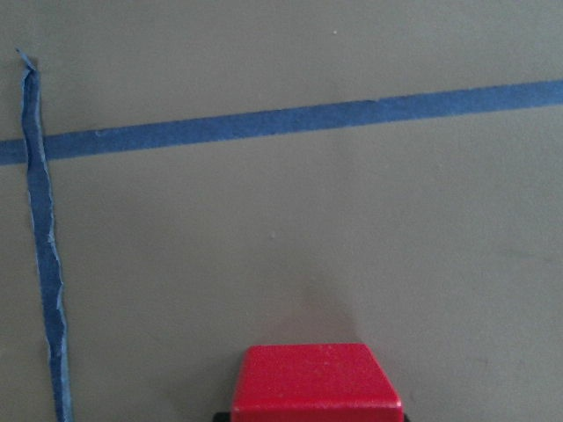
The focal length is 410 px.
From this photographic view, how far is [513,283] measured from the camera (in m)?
0.17

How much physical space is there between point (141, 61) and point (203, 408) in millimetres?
145

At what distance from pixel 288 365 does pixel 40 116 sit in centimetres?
14.0

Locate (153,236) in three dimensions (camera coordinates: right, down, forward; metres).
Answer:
(-0.053, 0.010, 0.169)

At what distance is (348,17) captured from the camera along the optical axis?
6.55 inches

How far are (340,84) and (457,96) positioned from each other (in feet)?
0.16

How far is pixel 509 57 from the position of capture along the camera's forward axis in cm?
16.7

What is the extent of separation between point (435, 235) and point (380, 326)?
0.144 ft

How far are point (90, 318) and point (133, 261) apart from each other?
0.03 meters

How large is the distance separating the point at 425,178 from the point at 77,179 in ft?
0.47

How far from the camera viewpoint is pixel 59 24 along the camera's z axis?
0.547 feet

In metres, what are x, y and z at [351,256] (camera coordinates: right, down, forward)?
(0.029, 0.018, 0.169)

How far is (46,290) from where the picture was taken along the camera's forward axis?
0.17m

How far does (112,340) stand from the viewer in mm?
170

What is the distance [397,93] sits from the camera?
167 mm

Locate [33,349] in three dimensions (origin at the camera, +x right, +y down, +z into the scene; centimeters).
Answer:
(-10.3, 5.7, 17.0)

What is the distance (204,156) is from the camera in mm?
168

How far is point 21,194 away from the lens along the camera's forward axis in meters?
0.17
